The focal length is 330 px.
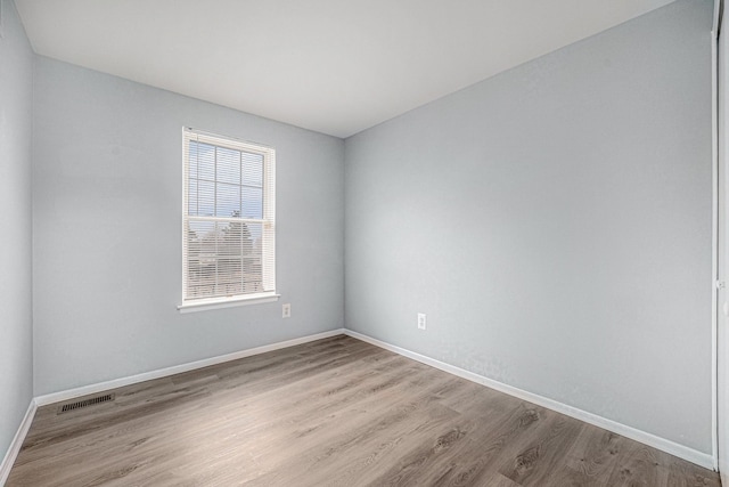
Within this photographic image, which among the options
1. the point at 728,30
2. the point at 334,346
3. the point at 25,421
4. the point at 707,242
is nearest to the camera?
the point at 728,30

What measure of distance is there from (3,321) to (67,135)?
4.74 ft

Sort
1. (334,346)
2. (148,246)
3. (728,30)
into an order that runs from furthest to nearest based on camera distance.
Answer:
1. (334,346)
2. (148,246)
3. (728,30)

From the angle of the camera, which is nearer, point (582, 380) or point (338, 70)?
point (582, 380)

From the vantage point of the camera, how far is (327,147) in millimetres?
3979

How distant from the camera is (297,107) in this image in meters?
3.20

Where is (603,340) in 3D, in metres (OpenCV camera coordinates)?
(1.49, 0.60, 2.04)

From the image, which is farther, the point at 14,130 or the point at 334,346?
the point at 334,346

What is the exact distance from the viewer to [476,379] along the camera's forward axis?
8.86 ft

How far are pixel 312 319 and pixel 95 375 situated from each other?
1978 millimetres

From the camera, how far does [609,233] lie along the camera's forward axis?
2.00 meters

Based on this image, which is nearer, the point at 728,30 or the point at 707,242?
the point at 728,30

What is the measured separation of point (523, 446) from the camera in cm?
186

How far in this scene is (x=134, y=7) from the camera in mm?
1856

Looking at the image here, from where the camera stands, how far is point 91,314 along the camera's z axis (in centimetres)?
249

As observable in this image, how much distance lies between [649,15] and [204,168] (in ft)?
11.3

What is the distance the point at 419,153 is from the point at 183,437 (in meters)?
2.89

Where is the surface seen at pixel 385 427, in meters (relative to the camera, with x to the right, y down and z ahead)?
(0.13, 1.16, 2.07)

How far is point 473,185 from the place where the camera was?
2.75 m

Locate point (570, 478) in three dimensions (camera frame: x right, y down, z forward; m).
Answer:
(1.02, 1.16, 1.61)

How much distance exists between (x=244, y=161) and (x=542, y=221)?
2.81m

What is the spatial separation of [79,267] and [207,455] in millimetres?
1739

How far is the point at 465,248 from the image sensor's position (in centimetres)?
281
